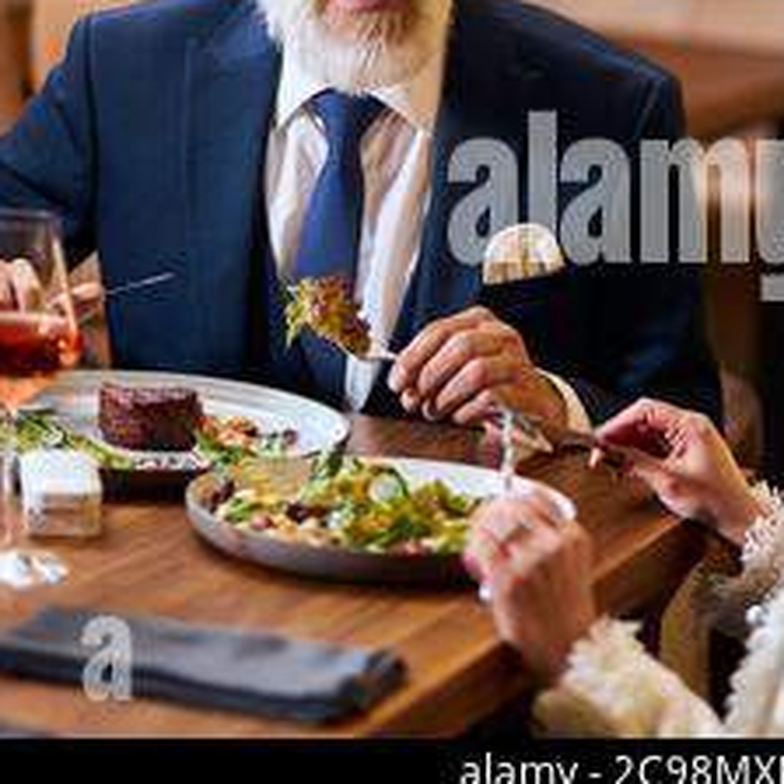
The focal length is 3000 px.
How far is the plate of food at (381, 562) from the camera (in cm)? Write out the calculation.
Endpoints: (186, 497), (574, 514)
True size ≈ 31.2 cm
Size in the image = √((574 − 186)² + (514 − 497)²) = 388 px
Depth = focal length × true size / size in the image = 3000 × 31.2 / 388 = 241.2 cm
